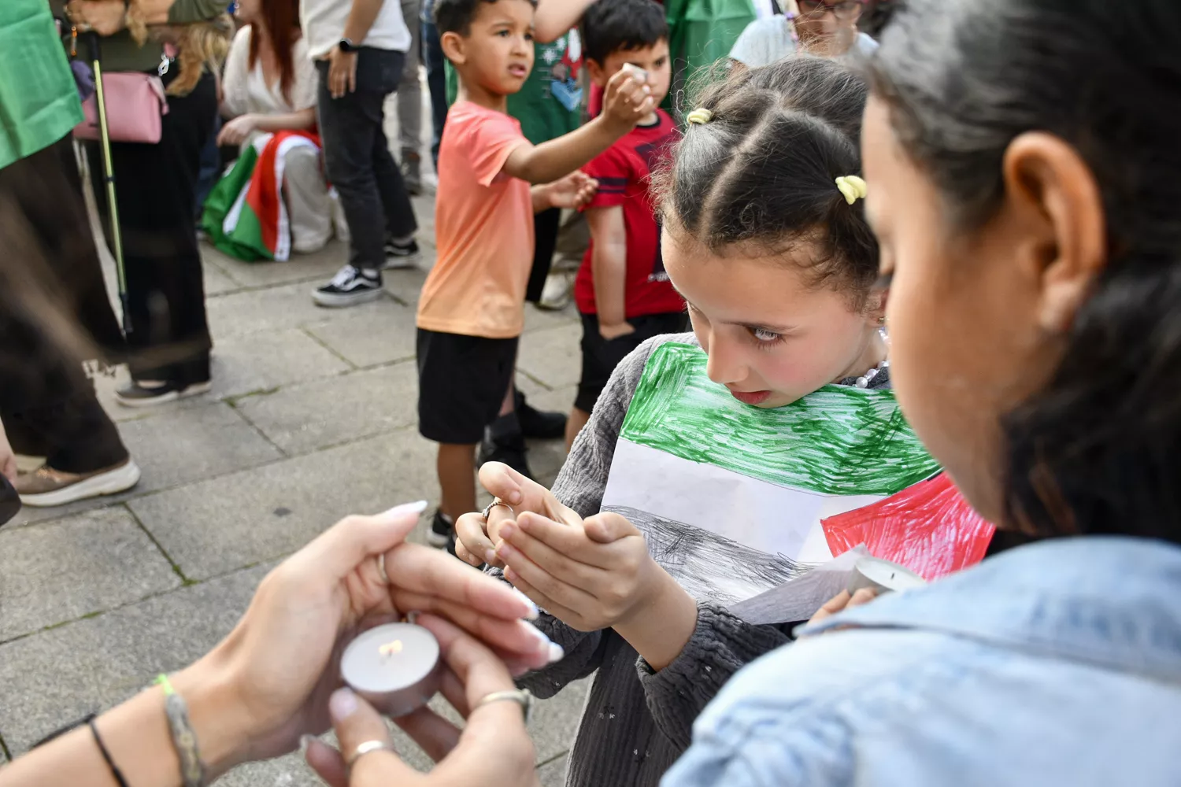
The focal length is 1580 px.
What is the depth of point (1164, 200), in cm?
74.6
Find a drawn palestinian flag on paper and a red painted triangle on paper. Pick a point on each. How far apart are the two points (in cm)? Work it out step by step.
Drawn palestinian flag on paper: at (779, 482), depth: about 108.3 cm
Red painted triangle on paper: at (916, 529), depth: about 106.2 cm
Offset in the image plane: about 9.4 cm
Depth offset = 108.3 - 106.2 = 2.1 cm
Straight-line distance = sqrt(offset in the image plane^2 + depth offset^2) = sqrt(9.4^2 + 2.1^2) = 9.6 cm
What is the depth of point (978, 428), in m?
0.795
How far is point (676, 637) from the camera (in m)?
1.034
